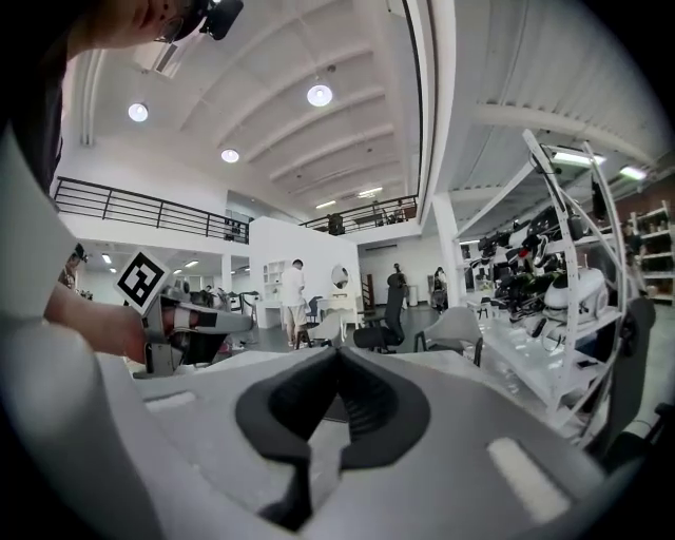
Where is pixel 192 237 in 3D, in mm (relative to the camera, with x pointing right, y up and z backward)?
(-4285, 923, -3652)

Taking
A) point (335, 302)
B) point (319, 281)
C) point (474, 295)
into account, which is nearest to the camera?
point (474, 295)

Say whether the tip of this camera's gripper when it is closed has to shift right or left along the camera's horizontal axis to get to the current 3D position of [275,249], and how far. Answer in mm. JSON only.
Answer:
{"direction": "left", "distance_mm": 1992}

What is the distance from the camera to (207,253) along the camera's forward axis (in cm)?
417.5

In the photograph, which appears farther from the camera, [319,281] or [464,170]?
[319,281]

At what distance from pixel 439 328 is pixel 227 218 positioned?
656.3 centimetres

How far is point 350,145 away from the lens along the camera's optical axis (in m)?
5.163

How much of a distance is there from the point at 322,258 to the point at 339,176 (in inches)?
201.32

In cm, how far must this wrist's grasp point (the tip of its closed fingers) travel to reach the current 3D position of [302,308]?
286.1

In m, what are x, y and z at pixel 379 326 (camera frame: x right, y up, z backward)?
(0.431, -0.605, -1.593)

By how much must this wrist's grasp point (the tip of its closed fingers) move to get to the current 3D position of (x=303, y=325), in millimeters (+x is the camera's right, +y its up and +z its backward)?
(-634, -976, -2670)

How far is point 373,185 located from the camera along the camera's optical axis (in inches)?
307.43

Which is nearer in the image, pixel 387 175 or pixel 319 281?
pixel 319 281

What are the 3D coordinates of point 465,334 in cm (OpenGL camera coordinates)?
(98.3, -50.8, -98.1)

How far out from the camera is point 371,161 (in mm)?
6220

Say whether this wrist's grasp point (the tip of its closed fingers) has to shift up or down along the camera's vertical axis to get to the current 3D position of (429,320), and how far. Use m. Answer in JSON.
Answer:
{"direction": "down", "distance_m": 1.265}

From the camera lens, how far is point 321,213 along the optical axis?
911.9 cm

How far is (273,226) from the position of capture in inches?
196.76

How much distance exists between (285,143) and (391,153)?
4.346m

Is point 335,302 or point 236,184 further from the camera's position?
point 236,184

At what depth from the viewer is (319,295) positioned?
4.215 metres

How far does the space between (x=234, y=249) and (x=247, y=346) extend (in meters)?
3.574

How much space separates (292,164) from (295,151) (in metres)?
0.701

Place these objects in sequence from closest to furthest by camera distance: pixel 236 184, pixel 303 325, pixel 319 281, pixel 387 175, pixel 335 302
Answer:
1. pixel 303 325
2. pixel 335 302
3. pixel 319 281
4. pixel 236 184
5. pixel 387 175

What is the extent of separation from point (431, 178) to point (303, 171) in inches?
243.15

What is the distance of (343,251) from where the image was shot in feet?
13.377

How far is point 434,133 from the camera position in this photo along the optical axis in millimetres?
1379
